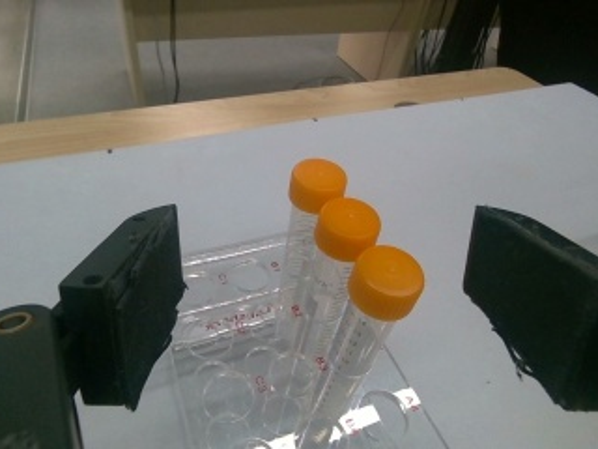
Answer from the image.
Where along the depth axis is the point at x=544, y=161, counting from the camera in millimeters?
412 mm.
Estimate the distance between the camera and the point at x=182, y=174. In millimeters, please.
330 mm.
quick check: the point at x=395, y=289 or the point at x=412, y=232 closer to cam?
The point at x=395, y=289.
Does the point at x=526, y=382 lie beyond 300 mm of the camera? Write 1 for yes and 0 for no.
0
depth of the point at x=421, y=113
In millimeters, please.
455 mm.
